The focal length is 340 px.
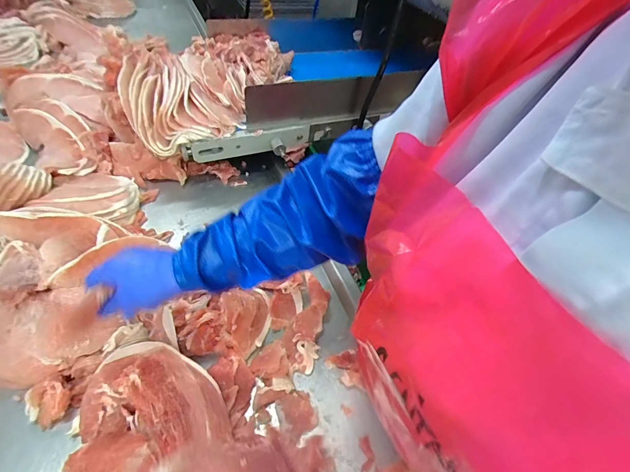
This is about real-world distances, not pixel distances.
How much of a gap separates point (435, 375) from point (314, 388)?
1.138 feet

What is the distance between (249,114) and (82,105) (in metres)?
0.464

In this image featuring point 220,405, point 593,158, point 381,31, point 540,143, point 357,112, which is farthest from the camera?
point 381,31

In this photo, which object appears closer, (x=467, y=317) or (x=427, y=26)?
(x=467, y=317)

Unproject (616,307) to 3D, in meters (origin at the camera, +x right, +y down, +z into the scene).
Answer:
(0.108, 0.025, 0.122)

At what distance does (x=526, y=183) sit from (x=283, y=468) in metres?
0.289

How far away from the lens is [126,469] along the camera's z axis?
0.390m

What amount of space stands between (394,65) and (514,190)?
70.6 cm

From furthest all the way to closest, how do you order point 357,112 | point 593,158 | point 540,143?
1. point 357,112
2. point 540,143
3. point 593,158

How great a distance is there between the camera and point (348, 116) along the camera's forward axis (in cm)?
82.9

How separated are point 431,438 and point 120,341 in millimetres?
447

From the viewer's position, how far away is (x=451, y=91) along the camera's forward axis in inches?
8.53

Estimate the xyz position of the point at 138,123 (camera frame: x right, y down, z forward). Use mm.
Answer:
(-372, -237, 714)

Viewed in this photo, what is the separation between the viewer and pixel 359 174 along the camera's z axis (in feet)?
1.081

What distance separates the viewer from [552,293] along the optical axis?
5.57 inches

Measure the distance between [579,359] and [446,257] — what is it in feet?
0.263

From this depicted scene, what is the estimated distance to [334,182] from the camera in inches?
13.50

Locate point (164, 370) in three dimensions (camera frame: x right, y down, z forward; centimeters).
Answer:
(-19.8, 17.6, 44.5)

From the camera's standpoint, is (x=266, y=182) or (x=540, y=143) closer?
(x=540, y=143)

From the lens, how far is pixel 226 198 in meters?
0.774

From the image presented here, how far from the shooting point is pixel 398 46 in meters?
0.746

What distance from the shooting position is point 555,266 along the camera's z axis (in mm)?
135

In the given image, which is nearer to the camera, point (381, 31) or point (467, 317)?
point (467, 317)
